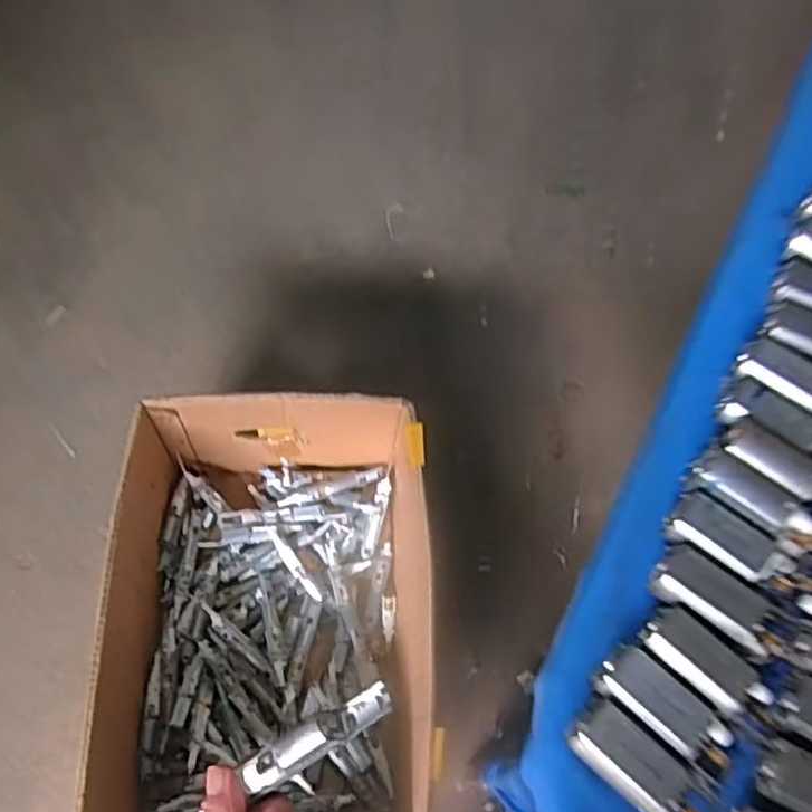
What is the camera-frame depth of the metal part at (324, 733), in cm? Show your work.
Edges: (243, 788), (388, 690)
Physical span parallel to the image plane: about 8.7 cm
Span in pixels = sqrt((388 - 243)^2 + (788 - 690)^2) = 175 px
Focal length: about 750 px
Depth = focal length * physical span / span in pixels = 750 * 8.7 / 175 = 37.3 cm
